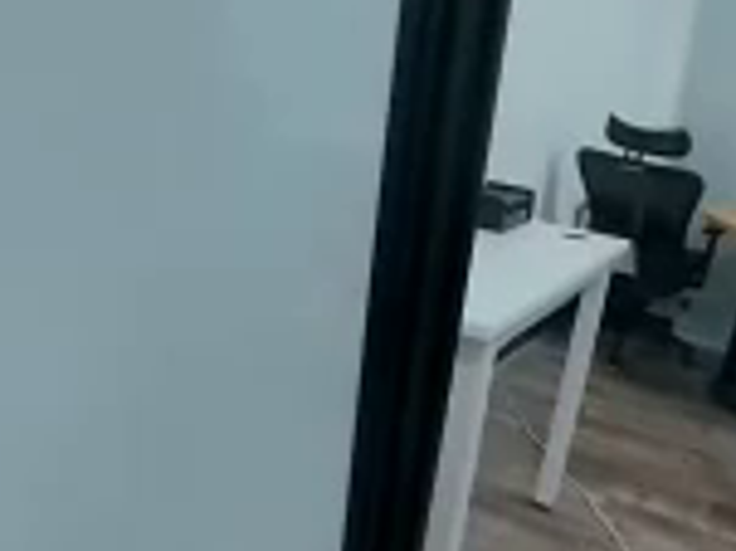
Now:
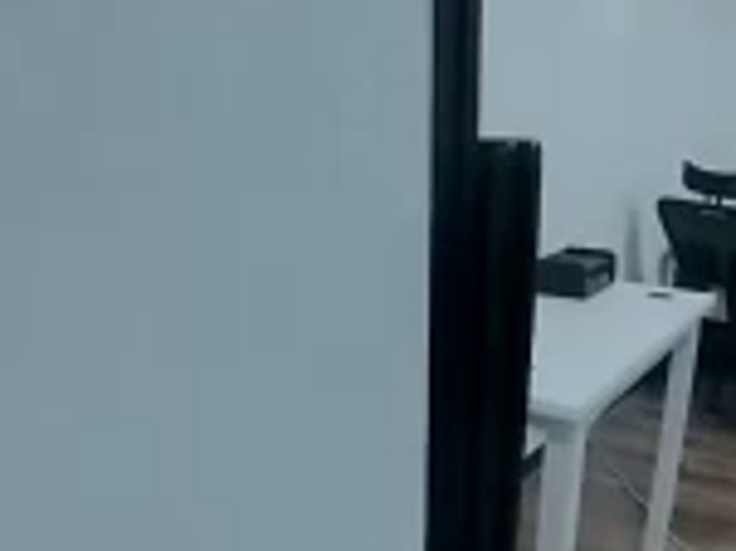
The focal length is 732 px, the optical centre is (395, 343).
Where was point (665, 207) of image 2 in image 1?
[585, 157]
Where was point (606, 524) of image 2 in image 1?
[505, 461]
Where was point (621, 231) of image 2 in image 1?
[541, 174]
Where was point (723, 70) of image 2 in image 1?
[656, 29]
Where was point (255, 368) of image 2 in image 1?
[218, 36]
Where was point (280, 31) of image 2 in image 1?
out of view
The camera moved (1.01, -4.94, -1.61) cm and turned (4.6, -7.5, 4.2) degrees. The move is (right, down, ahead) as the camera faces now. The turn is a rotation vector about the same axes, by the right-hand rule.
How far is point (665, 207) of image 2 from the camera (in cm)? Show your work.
Match in image 1: (585, 157)
Lens distortion: too large to triangulate
Depth by eye ~ 303.6 cm
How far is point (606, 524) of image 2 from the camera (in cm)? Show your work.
Match in image 1: (505, 461)
Lens distortion: too large to triangulate
Depth by eye ~ 222.2 cm
